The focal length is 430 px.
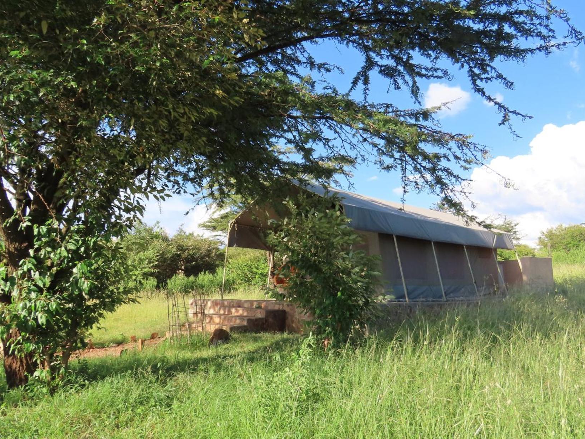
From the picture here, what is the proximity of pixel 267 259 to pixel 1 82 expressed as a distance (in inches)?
523

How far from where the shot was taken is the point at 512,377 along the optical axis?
3629 mm

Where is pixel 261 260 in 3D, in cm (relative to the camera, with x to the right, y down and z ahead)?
(-131, 173, 1819)

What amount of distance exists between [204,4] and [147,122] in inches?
62.5

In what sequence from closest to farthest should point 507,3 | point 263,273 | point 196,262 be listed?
point 507,3 < point 263,273 < point 196,262

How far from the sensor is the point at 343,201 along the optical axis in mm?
8760

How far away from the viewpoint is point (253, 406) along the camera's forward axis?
3.63 metres

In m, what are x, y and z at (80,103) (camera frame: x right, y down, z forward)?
(-2.42, -1.33, 4.91)

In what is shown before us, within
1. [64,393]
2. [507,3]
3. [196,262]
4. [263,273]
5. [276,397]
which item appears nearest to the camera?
[276,397]

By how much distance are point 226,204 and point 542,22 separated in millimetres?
5942

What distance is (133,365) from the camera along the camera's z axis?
575 cm

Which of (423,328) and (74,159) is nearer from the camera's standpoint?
(74,159)

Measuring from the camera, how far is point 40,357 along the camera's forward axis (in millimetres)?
4738

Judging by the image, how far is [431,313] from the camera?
23.6ft

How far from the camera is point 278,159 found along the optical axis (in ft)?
21.7

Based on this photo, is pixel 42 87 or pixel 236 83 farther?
pixel 236 83

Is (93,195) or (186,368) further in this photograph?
(186,368)

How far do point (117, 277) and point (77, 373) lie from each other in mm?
1249

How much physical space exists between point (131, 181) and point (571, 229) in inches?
1598

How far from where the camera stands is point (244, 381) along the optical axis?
175 inches

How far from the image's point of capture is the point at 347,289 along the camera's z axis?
17.8ft

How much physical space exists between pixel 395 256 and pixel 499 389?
23.2ft

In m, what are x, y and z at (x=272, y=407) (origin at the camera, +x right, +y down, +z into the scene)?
(-0.16, 1.54, 3.52)
